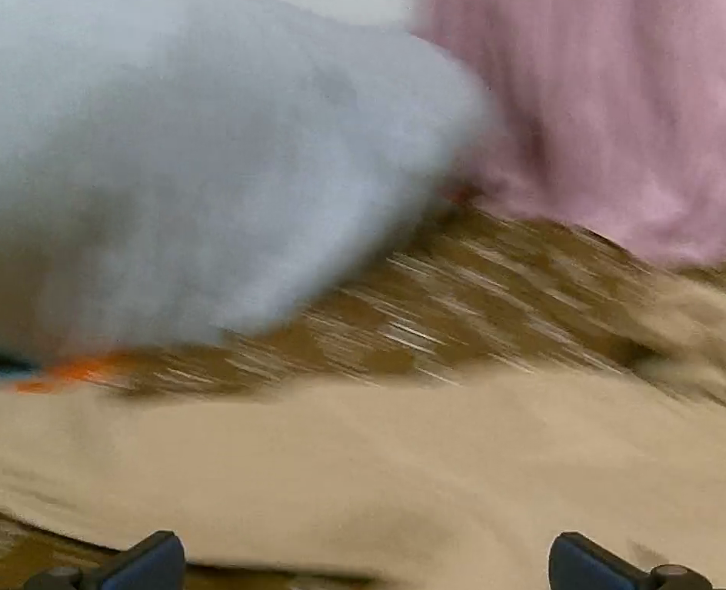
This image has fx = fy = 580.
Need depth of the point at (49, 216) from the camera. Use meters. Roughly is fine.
0.43 m

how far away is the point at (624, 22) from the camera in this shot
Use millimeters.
891 mm

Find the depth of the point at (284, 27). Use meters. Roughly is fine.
0.69 m

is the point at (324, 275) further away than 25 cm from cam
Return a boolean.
true

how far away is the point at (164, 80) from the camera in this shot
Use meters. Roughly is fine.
0.50 m

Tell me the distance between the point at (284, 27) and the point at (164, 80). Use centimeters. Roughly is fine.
26 cm

